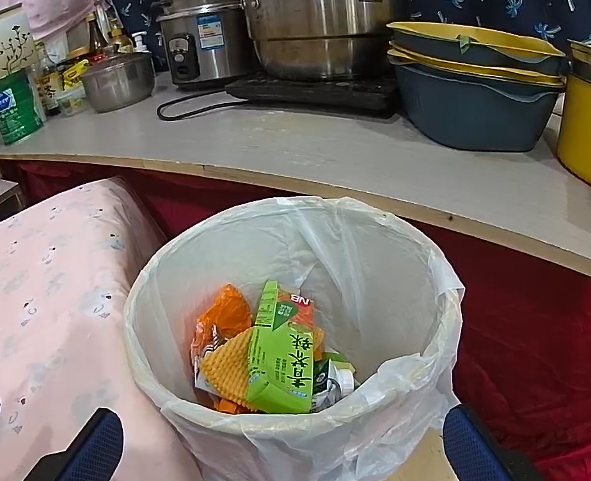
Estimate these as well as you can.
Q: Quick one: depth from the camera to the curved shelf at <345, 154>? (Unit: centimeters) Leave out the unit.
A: 44
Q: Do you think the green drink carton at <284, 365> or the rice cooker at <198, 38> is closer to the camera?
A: green drink carton
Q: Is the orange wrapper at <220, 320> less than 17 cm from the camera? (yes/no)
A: no
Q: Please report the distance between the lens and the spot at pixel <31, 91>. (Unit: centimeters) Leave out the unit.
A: 84
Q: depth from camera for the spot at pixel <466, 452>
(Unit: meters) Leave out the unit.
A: 0.08
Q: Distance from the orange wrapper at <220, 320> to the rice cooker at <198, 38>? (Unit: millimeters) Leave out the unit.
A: 630
